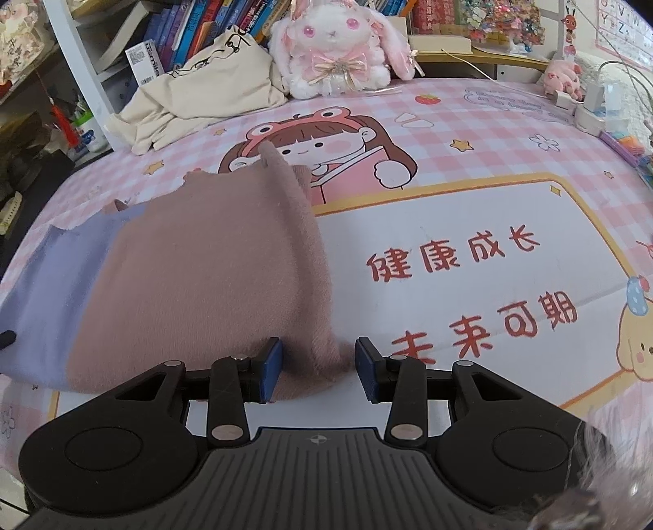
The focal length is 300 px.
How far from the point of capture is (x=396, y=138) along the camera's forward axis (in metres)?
0.305

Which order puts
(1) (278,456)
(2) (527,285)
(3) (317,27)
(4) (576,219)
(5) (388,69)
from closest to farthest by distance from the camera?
1. (1) (278,456)
2. (2) (527,285)
3. (4) (576,219)
4. (3) (317,27)
5. (5) (388,69)

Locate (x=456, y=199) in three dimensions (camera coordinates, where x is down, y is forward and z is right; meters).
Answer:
(-0.060, 0.231, 0.117)

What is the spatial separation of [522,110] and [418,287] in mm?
369

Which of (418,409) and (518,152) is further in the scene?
(518,152)

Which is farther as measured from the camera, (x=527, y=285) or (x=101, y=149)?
(x=101, y=149)

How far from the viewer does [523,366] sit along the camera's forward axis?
0.141 metres

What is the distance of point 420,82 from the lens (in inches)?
16.34

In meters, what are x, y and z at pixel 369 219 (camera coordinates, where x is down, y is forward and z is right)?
(-0.041, 0.234, 0.041)

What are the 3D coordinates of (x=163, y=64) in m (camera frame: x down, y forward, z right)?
(-0.415, 0.444, -0.306)

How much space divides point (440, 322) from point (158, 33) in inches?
26.35

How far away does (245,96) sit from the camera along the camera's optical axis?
0.415 metres

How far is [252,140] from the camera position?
1.181ft

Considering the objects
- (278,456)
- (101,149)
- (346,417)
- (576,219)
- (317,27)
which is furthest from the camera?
(101,149)

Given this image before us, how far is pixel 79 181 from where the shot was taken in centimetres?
46.4

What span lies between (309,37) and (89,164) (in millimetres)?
532

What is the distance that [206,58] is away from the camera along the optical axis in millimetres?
424

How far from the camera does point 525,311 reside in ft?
0.529

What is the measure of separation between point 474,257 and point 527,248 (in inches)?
1.90

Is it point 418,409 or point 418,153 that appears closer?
point 418,409

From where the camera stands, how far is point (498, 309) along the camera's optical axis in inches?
6.56

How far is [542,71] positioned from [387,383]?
724mm
